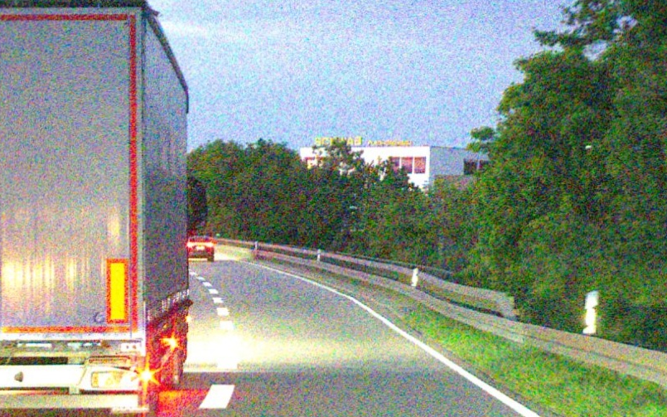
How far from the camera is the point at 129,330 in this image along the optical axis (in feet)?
78.0

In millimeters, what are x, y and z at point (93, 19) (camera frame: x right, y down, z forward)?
(-2002, -1562, 23786)

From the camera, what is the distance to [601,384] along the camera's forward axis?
106ft

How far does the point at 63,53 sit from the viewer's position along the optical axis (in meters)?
23.8

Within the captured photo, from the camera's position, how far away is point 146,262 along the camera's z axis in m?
23.8

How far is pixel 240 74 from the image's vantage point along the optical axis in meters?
23.9

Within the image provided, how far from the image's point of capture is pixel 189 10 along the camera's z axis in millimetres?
23803

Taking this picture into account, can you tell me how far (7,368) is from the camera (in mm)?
27574

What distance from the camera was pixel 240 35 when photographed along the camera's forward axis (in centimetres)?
2384

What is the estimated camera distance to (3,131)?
23740mm
